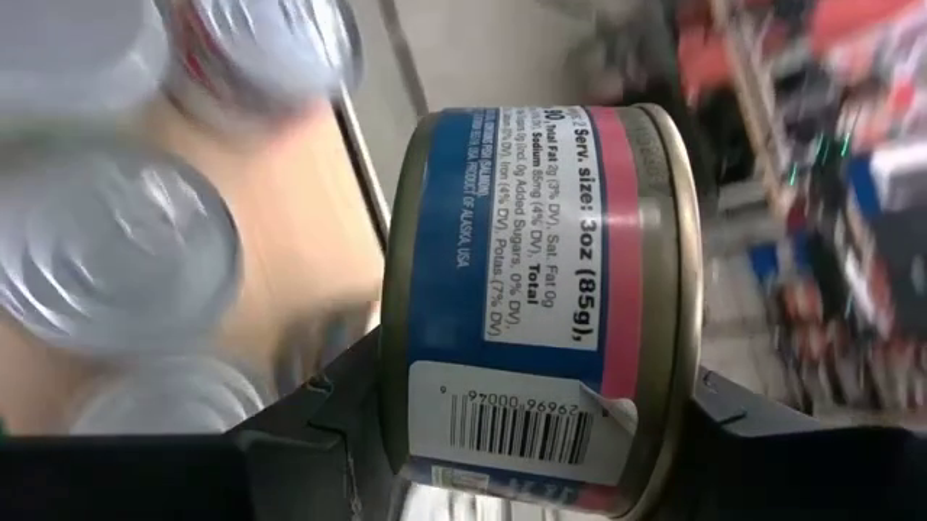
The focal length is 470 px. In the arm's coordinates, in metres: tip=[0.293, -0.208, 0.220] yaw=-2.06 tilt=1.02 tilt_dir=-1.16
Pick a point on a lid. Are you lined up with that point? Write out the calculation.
Lid: pixel (120, 248)
Going straight down, the gripper lands at: (245, 385)
Error right in the image ≈ -0.059 m
Error up in the image ≈ 0.048 m
Image right, in the arm's axes = (cos(yaw), sin(yaw)) = (cos(-2.06), sin(-2.06)) = (-0.470, -0.883)
Image up, in the arm's axes = (-sin(yaw), cos(yaw)) = (0.883, -0.470)
Move = error right × image right + error up × image up = -0.059 × (-0.470, -0.883) + 0.048 × (0.883, -0.470) = (0.070, 0.030) m
Goal = tip + move = (0.293, -0.208) + (0.070, 0.030) = (0.363, -0.178) m
Distance to move = √(0.070² + 0.030²) = 0.076 m
Lined up (within 0.02 m)? 0.076 ≥ 0.02, so no
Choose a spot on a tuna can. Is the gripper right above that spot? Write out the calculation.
Tuna can: pixel (545, 255)
Going straight down, the gripper lands at: (245, 385)
Error right in the image ≈ -0.028 m, ignoring height (the point only appears right of the landing spot because of the viewpoint)
Error up in the image ≈ 0.004 m
Image right, in the arm's axes = (cos(yaw), sin(yaw)) = (cos(-2.06), sin(-2.06)) = (-0.470, -0.883)
Image up, in the arm's axes = (-sin(yaw), cos(yaw)) = (0.883, -0.470)
Move = error right × image right + error up × image up = -0.028 × (-0.470, -0.883) + 0.004 × (0.883, -0.470) = (0.017, 0.023) m
Goal = tip + move = (0.293, -0.208) + (0.017, 0.023) = (0.310, -0.185) m
Distance to move = √(0.017² + 0.023²) = 0.029 m
Lined up (within 0.02 m)? 0.029 ≥ 0.02, so no
